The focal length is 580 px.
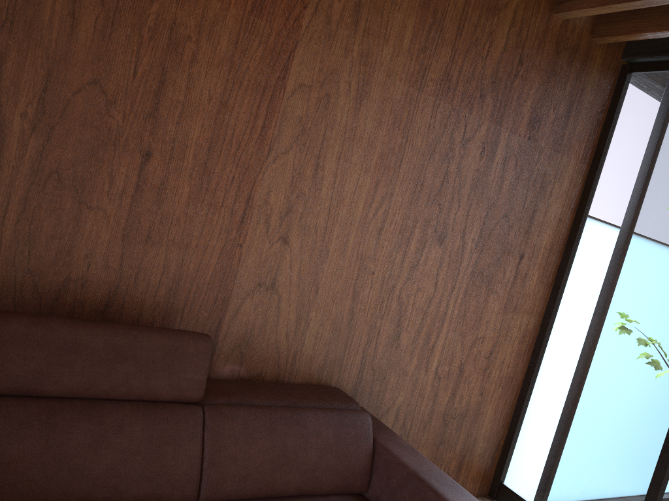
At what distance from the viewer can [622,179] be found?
8.93 feet

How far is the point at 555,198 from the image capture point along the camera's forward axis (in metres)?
2.78

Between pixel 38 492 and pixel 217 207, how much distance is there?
95cm

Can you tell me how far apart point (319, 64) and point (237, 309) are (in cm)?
90

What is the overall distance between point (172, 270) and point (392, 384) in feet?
3.61

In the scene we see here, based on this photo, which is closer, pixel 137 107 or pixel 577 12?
pixel 137 107

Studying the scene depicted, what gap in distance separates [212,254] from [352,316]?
2.12 ft

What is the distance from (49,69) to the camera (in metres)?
1.59

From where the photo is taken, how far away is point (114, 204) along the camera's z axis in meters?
1.75

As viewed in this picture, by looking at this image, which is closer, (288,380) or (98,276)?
(98,276)

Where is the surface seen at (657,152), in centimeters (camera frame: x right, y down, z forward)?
(141, -46, 260)

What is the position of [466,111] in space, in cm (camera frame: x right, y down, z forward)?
(50, -59, 238)

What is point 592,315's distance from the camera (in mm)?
2719

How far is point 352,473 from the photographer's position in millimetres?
1979

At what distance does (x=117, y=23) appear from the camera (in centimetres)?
165

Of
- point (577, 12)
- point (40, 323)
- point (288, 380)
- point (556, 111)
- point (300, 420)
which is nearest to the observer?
point (40, 323)

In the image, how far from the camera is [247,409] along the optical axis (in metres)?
1.84

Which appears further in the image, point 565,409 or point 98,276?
point 565,409

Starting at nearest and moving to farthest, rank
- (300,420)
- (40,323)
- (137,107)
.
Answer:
(40,323) → (137,107) → (300,420)

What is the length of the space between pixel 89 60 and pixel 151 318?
2.63 feet

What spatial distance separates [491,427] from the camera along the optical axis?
114 inches

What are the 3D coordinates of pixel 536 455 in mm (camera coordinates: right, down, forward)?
(939, 988, 2832)

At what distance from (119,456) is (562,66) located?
92.7 inches
